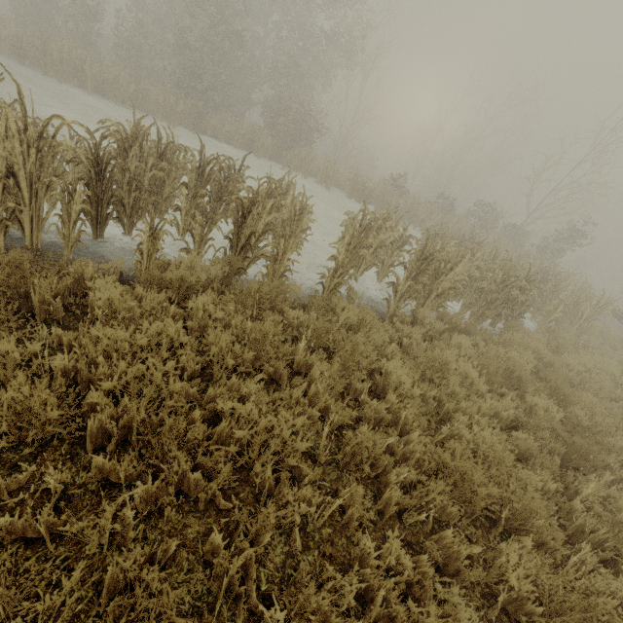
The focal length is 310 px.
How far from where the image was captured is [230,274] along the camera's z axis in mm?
5199

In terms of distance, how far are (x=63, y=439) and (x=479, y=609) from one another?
3822mm

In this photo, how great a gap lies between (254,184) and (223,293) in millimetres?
10969

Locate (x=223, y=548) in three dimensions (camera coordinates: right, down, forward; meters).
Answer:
(-0.67, 1.81, 2.38)

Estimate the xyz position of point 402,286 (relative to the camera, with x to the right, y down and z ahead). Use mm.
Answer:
(1944, -530, 6652)

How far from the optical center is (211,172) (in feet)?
21.7

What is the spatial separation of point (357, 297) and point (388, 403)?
2.51 metres

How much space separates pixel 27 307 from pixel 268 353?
274cm

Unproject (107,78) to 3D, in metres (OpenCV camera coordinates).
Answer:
(-11.24, -12.85, 17.17)

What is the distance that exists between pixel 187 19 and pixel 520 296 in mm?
31053

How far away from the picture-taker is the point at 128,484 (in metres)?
2.49

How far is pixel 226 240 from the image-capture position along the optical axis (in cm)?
761

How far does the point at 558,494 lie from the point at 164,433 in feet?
16.2

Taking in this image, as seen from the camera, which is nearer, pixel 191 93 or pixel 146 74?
pixel 191 93

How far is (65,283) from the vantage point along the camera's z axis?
357 cm

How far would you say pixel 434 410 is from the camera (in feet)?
15.9

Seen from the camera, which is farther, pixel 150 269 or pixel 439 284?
pixel 439 284

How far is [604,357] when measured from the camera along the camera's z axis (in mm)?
9070

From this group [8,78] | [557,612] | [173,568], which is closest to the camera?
[173,568]

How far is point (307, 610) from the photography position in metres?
2.05

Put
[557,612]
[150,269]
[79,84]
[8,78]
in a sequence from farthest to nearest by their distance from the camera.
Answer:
[79,84] > [8,78] > [150,269] > [557,612]

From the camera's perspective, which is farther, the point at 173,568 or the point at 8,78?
the point at 8,78

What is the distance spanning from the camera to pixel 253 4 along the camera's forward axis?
23.7 metres
